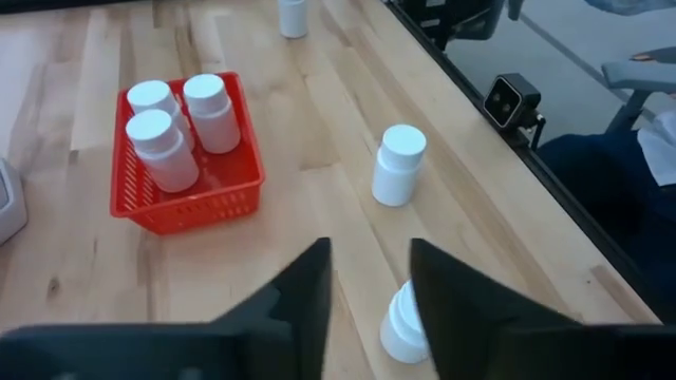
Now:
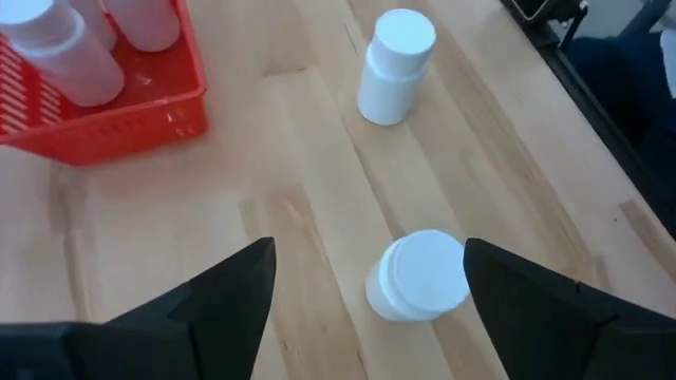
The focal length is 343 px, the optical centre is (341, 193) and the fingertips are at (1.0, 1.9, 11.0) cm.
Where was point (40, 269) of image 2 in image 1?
[127, 312]
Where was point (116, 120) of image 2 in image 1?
[197, 202]
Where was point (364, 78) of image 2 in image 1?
[376, 172]
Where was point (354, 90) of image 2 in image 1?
[369, 180]
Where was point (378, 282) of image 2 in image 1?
[390, 322]
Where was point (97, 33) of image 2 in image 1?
[188, 142]
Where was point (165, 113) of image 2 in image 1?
[232, 197]
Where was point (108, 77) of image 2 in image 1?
[189, 172]
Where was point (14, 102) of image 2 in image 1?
[130, 189]
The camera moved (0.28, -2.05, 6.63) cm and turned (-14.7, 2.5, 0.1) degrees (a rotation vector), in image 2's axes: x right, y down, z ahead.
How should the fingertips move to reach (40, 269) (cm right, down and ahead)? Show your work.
Same point in image 1: (127, 312)
Lens distortion: small
Corrected for the turn = (127, 312) rotated by (14.7, -2.5, -0.1) degrees = (118, 222)
Disparity in x = 118 - 40 = 78 px
Pixels from centre = 118 - 341 = -223 px
Depth = (focal length * move right - pixels from centre * move ahead) / disparity = (343 * 0.28 - (-223) * 6.63) / 78 = (96.04 - (-1478.49)) / 78 = 1574.53 / 78 = 20.2 cm
Right of the camera ≈ -17.9 cm
Down from the camera ≈ 4.6 cm
From the fingertips = (right, down, depth) - fingertips = (-17.9, 4.6, 20.2) - (1.0, 1.9, 11.0) = (-18.9, 2.7, 9.2) cm
Would closing now pinch that exact spot? no
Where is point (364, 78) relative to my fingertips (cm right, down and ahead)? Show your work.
Same point in image 1: (376, 172)
Lens distortion: small
Corrected for the turn = (376, 172) rotated by (14.7, -2.5, -0.1) degrees = (362, 80)
Disparity in x = 362 - 364 = -2 px, too small to triangulate
Estimated depth ≈ 22.5 cm
Right of the camera = (x - centre x) * depth / focal length = (364 - 341) * 22.5 / 343 = 1.5 cm
Down from the camera = (y - centre y) * depth / focal length = (78 - 193) * 22.5 / 343 = -7.5 cm
From the fingertips = (right, down, depth) - fingertips = (1.5, -7.5, 22.5) - (1.0, 1.9, 11.0) = (0.5, -9.4, 11.5) cm
Would closing now pinch that exact spot? no
